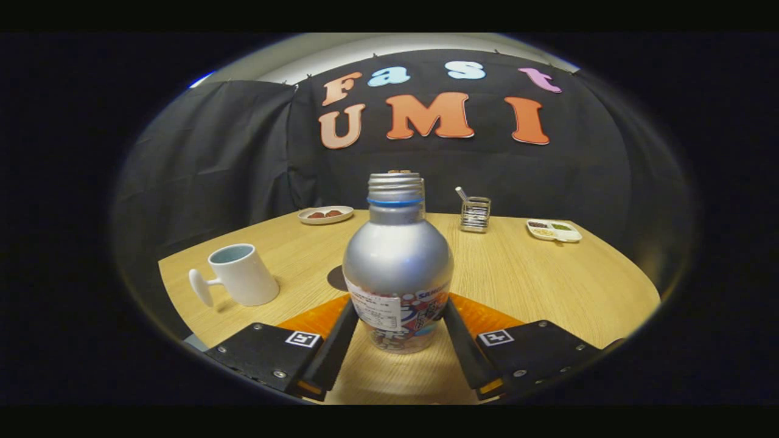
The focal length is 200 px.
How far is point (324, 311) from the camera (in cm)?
11.4
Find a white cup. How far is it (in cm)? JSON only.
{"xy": [242, 273], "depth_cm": 18.9}
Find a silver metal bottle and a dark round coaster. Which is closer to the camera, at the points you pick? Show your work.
Silver metal bottle: at (398, 261), depth ≈ 9.4 cm
Dark round coaster: at (335, 278), depth ≈ 30.1 cm
Comparison: 9.4 < 30.1
Answer: silver metal bottle
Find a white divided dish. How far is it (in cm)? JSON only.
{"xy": [554, 230], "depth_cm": 44.1}
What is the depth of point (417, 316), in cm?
10.6
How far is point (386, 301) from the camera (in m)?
0.098
